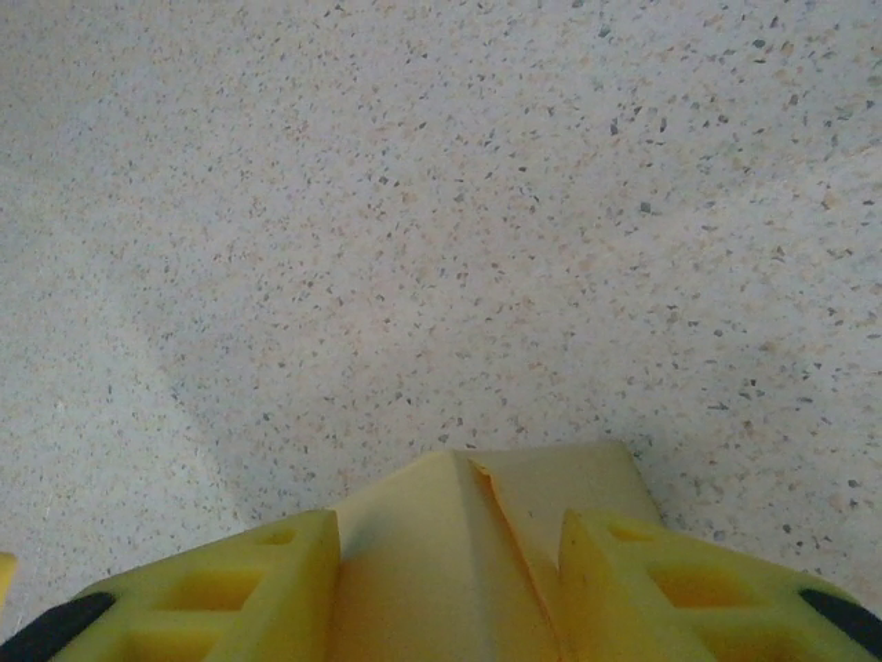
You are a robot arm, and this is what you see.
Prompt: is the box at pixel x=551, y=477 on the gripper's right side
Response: Yes

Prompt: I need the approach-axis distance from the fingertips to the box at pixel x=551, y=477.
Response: Approximately 1.2 in

